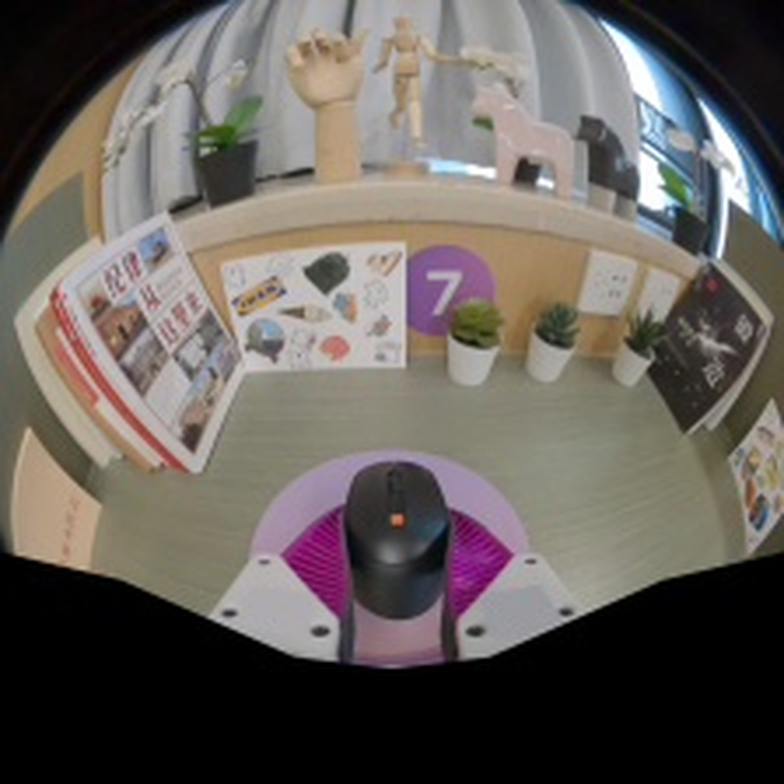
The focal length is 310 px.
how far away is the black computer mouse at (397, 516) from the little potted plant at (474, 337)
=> 0.239 meters
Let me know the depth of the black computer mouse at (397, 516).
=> 0.119 meters
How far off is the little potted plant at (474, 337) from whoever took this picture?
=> 0.315 meters
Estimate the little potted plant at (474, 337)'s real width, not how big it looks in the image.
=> 0.054 meters
